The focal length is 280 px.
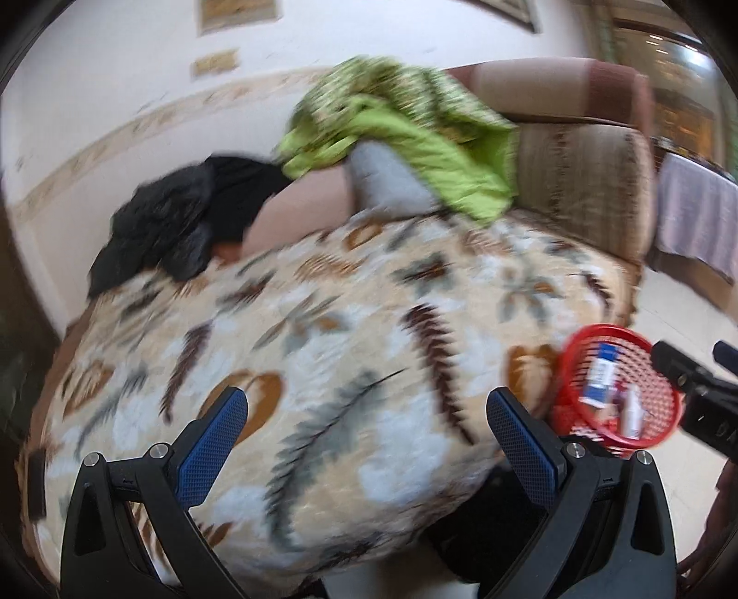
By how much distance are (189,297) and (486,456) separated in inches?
26.24

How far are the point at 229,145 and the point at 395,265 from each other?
0.823 meters

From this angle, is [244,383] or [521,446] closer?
[521,446]

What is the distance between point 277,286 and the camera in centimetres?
56.3

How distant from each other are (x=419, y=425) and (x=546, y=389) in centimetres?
18.1

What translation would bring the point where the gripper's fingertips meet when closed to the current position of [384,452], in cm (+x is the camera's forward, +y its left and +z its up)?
(12.6, -1.7, -11.0)

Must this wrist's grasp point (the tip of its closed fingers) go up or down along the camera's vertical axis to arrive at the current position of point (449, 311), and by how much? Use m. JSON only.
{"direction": "up", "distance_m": 0.029}

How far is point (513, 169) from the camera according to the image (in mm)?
724

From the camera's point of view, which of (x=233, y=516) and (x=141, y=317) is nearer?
(x=233, y=516)

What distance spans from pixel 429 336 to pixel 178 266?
0.663 m

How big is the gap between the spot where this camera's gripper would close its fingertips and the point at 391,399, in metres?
0.186

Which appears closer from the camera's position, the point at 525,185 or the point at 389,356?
the point at 389,356

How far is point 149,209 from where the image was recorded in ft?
2.004

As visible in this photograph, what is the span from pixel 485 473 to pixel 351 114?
99.2 centimetres

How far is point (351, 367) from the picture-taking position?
34.9cm

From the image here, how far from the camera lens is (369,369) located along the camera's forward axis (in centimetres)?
34.3

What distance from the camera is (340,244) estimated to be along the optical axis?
27.72 inches

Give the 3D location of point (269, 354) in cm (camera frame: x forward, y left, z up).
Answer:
(39.5, 14.4, -6.8)

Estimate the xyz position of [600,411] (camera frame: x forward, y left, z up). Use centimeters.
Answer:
(24.7, -28.9, -12.9)

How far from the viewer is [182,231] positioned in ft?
2.079

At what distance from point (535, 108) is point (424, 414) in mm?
879

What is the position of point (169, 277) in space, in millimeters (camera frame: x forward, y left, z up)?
(641, 548, 84)

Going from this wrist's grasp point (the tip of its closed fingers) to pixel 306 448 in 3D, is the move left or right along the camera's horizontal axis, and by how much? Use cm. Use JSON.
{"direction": "left", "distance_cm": 6.2}

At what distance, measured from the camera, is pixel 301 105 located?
79.9 cm

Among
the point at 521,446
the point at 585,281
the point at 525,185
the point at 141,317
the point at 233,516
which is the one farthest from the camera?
the point at 525,185

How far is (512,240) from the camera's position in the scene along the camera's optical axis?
583 mm

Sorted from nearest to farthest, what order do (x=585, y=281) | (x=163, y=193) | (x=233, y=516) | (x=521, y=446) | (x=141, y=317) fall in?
1. (x=521, y=446)
2. (x=233, y=516)
3. (x=585, y=281)
4. (x=141, y=317)
5. (x=163, y=193)
